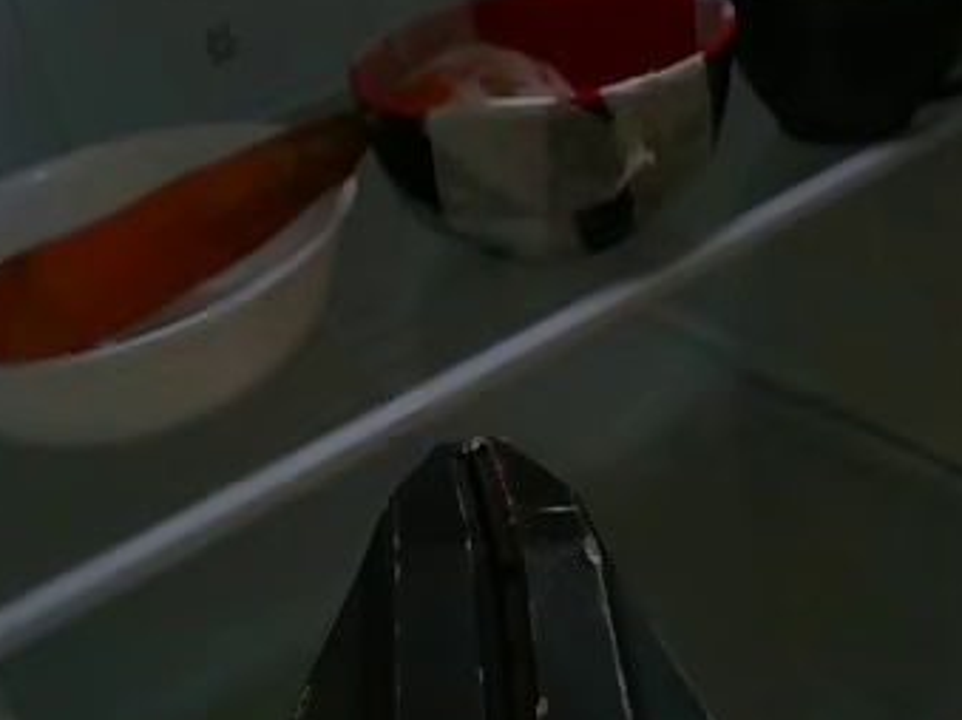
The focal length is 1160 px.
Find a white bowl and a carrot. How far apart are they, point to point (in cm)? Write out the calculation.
White bowl: at (239, 324), depth ~ 31.1 cm
Carrot: at (63, 296), depth ~ 35.6 cm
Difference in the image plane ~ 6.1 cm
Depth difference = 35.6 - 31.1 = 4.5 cm
Distance = sqrt(difference in the image plane**2 + depth difference**2) = sqrt(6.1**2 + 4.5**2) = 7.6 cm
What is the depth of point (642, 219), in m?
0.357
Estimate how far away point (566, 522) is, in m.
0.085
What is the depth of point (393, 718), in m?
0.074
